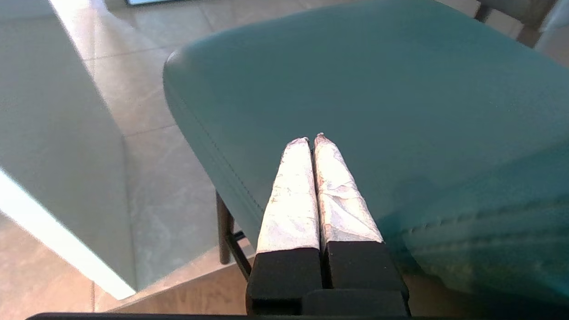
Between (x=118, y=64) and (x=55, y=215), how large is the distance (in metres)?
1.24

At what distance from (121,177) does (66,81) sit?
0.35 metres

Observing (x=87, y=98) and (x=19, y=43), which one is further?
(x=87, y=98)

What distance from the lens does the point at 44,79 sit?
0.59 meters

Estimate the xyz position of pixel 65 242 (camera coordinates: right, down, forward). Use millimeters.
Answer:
(-380, 143, 514)

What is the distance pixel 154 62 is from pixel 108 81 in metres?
0.24

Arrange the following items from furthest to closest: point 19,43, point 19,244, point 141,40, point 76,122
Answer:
1. point 141,40
2. point 19,244
3. point 76,122
4. point 19,43

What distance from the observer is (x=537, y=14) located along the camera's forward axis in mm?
596

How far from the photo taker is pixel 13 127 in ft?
1.41

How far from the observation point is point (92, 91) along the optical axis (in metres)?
0.90

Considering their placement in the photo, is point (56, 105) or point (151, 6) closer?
point (56, 105)

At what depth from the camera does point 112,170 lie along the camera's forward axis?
87.7 centimetres

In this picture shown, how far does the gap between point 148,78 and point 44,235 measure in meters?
1.08

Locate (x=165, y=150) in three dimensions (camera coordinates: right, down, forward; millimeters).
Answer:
(-437, -36, 1099)

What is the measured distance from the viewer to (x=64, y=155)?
573 millimetres

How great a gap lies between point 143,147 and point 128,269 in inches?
19.70

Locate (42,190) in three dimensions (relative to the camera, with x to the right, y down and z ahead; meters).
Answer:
(-0.374, 0.047, 0.458)

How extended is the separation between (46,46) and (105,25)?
1344 mm

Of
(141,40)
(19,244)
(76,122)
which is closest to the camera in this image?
(76,122)

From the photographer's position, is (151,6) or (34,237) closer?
(34,237)

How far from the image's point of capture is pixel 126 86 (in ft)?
4.45

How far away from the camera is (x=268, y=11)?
1.89 m

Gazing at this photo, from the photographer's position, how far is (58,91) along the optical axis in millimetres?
638
